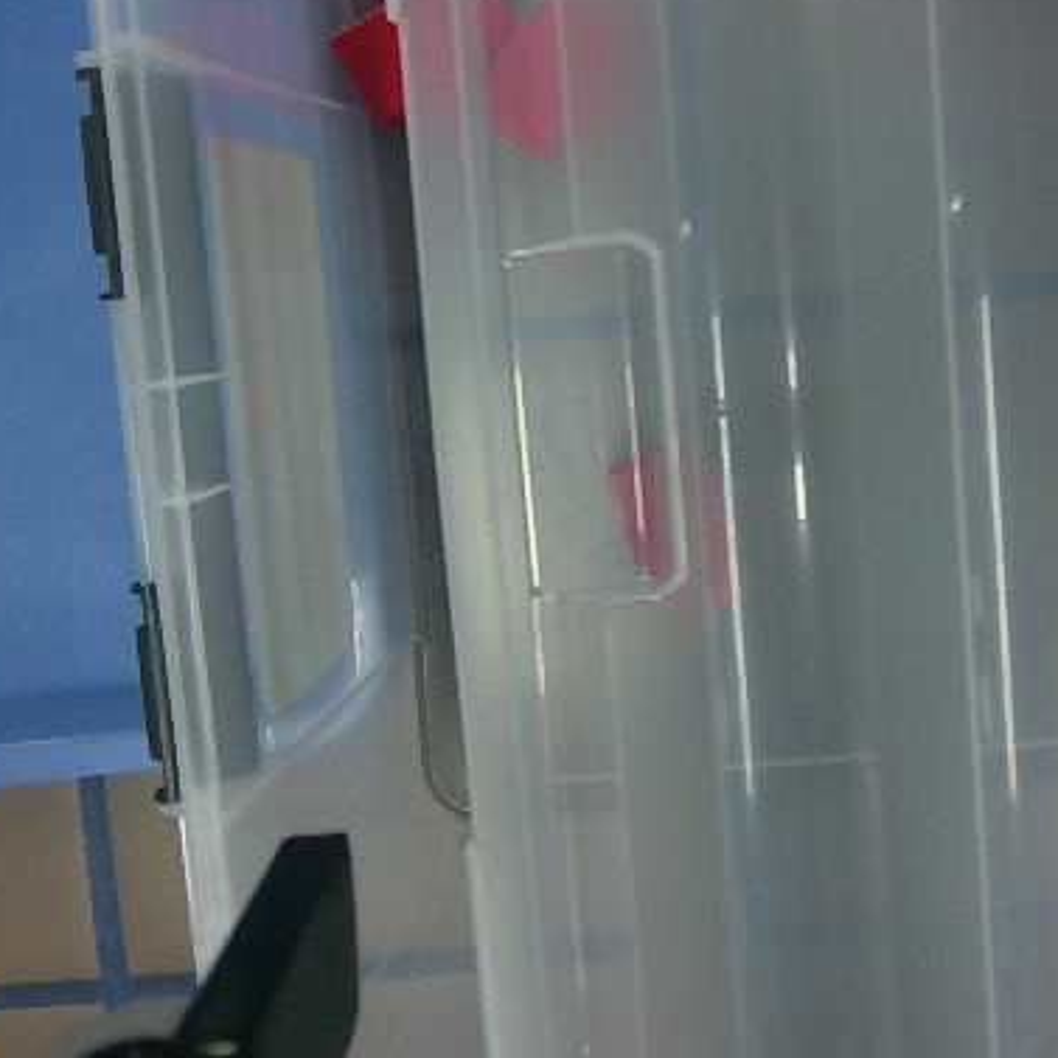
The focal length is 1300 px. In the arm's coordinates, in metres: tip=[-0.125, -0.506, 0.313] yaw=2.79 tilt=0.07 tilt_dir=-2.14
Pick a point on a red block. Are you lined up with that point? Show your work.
Red block: at (363, 46)
Spot straight below the gripper: (671, 509)
Gap right in the image ~ -0.099 m
Gap up in the image ~ 0.160 m
Image right, in the arm's axes = (cos(yaw), sin(yaw)) = (cos(2.79), sin(2.79)) = (-0.939, 0.344)
Image up, in the arm's axes = (-sin(yaw), cos(yaw)) = (-0.344, -0.939)
Move = gap right * image right + gap up * image up = -0.099 * (-0.939, 0.344) + 0.160 * (-0.344, -0.939) = (0.038, -0.184) m
New position = tip + move = (-0.125, -0.506) + (0.038, -0.184) = (-0.087, -0.690) m
Length of the move = sqrt(0.038**2 + (-0.184)**2) = 0.188 m
Lined up (within 0.02 m)? 0.188 >= 0.02, so no
